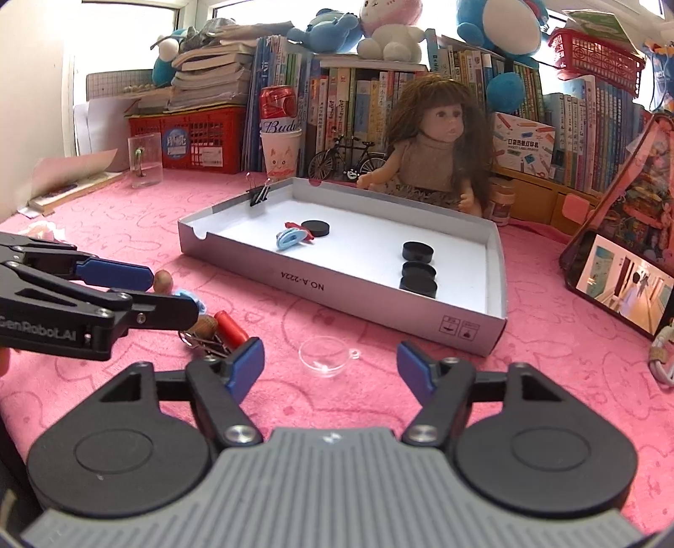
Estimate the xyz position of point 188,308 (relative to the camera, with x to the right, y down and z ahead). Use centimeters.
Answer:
(-8.0, 2.2, 16.1)

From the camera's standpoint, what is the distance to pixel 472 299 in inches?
10.56

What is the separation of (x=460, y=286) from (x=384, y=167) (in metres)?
0.272

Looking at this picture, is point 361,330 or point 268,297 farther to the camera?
point 268,297

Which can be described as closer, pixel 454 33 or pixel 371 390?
pixel 371 390

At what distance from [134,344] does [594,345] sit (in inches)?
15.29

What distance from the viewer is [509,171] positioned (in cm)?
46.6

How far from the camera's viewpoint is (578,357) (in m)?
0.201

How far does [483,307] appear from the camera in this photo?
25.9 cm

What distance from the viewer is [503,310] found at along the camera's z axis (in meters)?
0.204

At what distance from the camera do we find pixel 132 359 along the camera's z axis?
173mm

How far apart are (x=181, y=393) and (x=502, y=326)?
0.194 meters

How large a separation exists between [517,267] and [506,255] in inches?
1.29

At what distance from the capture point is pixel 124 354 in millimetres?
176

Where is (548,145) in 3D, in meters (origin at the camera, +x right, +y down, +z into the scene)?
(0.380, -0.217, 0.426)

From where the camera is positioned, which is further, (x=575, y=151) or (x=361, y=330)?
(x=575, y=151)

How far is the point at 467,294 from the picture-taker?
275 mm

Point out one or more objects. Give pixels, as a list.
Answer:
- single clear plastic dish (326,352)
